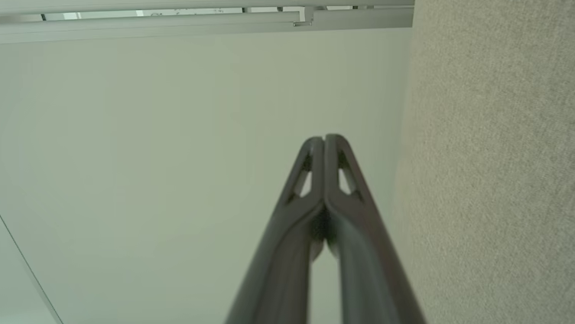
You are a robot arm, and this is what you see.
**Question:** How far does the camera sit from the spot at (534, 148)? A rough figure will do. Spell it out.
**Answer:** Twenty centimetres

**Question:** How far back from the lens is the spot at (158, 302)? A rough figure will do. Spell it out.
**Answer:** One hundred fifteen centimetres

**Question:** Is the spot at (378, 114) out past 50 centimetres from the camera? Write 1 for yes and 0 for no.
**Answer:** 1

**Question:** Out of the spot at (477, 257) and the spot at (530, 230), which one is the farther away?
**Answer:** The spot at (477, 257)

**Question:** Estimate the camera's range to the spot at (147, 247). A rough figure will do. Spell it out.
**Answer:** One hundred three centimetres

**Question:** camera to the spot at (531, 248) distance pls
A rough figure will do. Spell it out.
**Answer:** Twenty-one centimetres

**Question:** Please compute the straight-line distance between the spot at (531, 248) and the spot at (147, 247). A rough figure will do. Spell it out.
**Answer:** Ninety-seven centimetres

